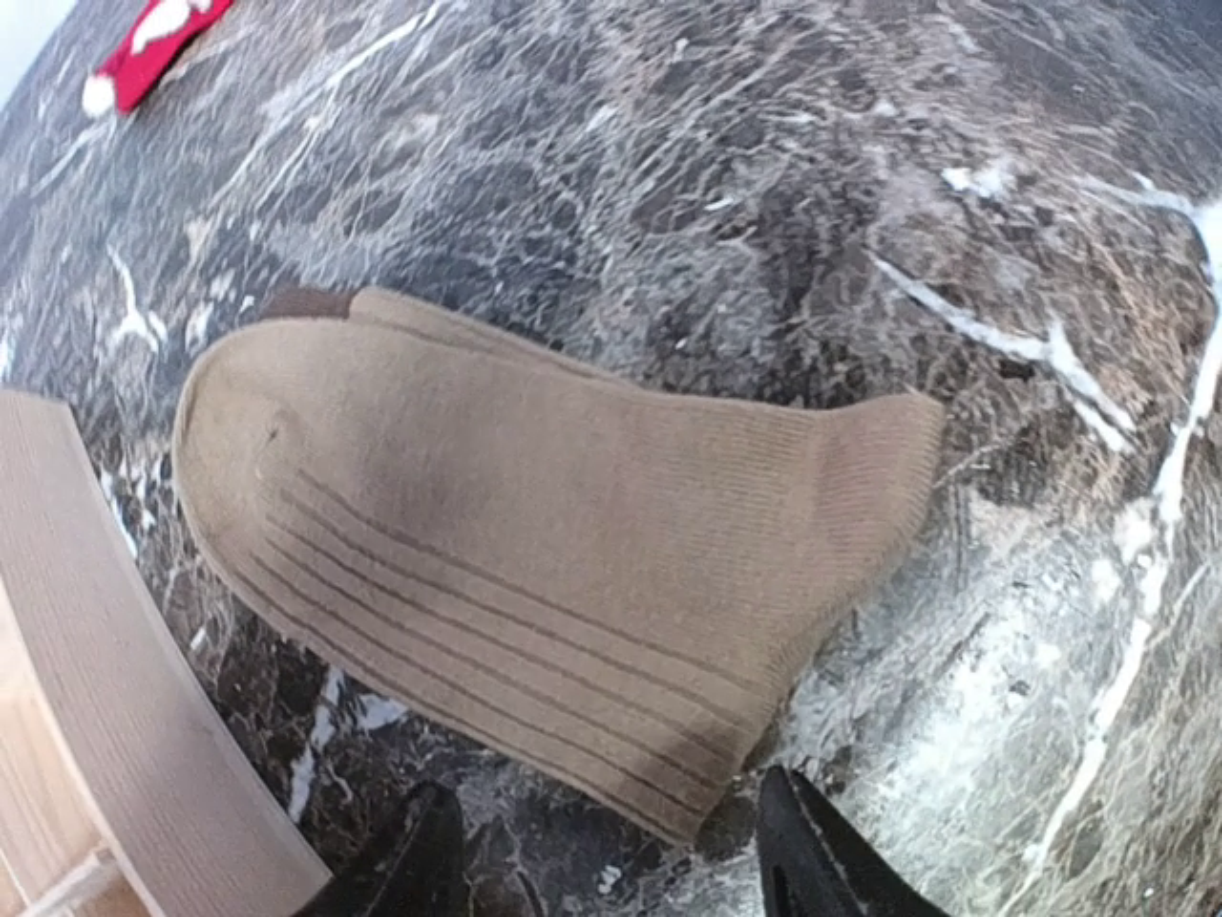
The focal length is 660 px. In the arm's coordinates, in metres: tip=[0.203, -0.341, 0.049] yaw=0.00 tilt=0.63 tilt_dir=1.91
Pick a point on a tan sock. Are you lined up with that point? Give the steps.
Tan sock: pixel (596, 572)
Where the gripper would land if lowered straight down: (638, 761)
Offset right in the picture: about -0.008 m
Offset up in the picture: about 0.036 m
Picture right, in the arm's axes = (cos(yaw), sin(yaw)) = (cos(0.00), sin(0.00)) = (1.000, 0.000)
Picture up, in the arm's axes = (-sin(yaw), cos(yaw)) = (0.000, 1.000)
Move = offset right * picture right + offset up * picture up = -0.008 * (1.000, 0.000) + 0.036 * (0.000, 1.000) = (-0.008, 0.036) m
New position = tip + move = (0.203, -0.341) + (-0.008, 0.036) = (0.195, -0.305) m
Length of the move = sqrt((-0.008)^2 + 0.036^2) = 0.037 m
Lined up (within 0.02 m)? 0.037 >= 0.02, so no
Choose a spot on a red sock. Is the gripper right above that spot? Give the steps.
Red sock: pixel (180, 27)
Where the gripper would land if lowered straight down: (638, 761)
Offset right in the picture: about -0.188 m
Offset up in the picture: about 0.258 m
Picture right, in the arm's axes = (cos(yaw), sin(yaw)) = (cos(0.00), sin(0.00)) = (1.000, 0.000)
Picture up, in the arm's axes = (-sin(yaw), cos(yaw)) = (0.000, 1.000)
Move = offset right * picture right + offset up * picture up = -0.188 * (1.000, 0.000) + 0.258 * (0.000, 1.000) = (-0.188, 0.258) m
New position = tip + move = (0.203, -0.341) + (-0.188, 0.258) = (0.015, -0.083) m
Length of the move = sqrt((-0.188)^2 + 0.258^2) = 0.319 m
Lined up (within 0.02 m)? 0.319 >= 0.02, so no
